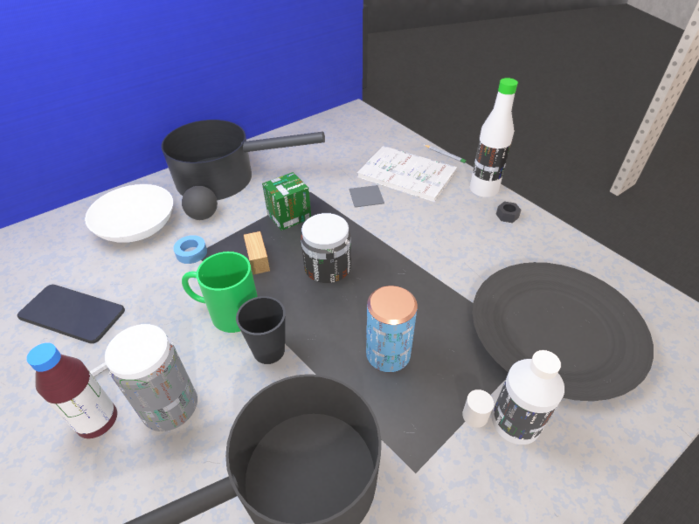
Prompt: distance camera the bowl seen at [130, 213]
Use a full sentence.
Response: The z-distance from the camera to the bowl seen at [130, 213] is 94.5 cm.

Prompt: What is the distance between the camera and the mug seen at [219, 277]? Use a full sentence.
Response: The camera is separated from the mug seen at [219, 277] by 75.0 cm.

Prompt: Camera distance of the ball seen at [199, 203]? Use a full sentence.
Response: The ball seen at [199, 203] lies at roughly 88.8 cm from the camera.

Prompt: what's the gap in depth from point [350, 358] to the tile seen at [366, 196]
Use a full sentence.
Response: The offset in depth of the tile seen at [366, 196] relative to point [350, 358] is 27.6 cm.

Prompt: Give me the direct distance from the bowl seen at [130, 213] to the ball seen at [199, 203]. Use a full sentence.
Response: A string stretched from the bowl seen at [130, 213] to the ball seen at [199, 203] would measure 16.7 cm.

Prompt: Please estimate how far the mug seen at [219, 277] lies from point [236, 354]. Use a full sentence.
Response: The mug seen at [219, 277] and point [236, 354] are 12.6 cm apart.

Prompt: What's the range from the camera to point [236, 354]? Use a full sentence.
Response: From the viewpoint of this photo, point [236, 354] is 71.2 cm away.

